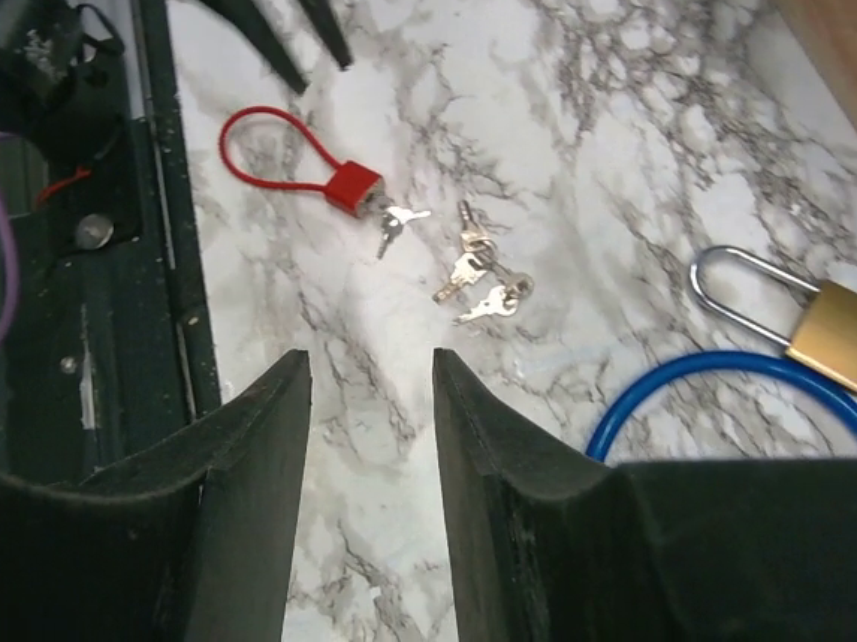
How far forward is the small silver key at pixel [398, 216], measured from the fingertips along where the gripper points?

About 8.9 in

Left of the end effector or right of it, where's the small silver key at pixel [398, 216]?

Right

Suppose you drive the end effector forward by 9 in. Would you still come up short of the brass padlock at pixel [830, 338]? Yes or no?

No

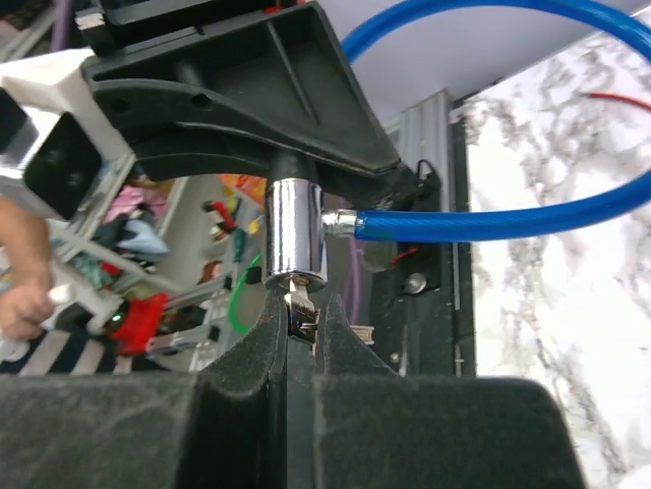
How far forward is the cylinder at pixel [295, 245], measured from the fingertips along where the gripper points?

About 0.3 in

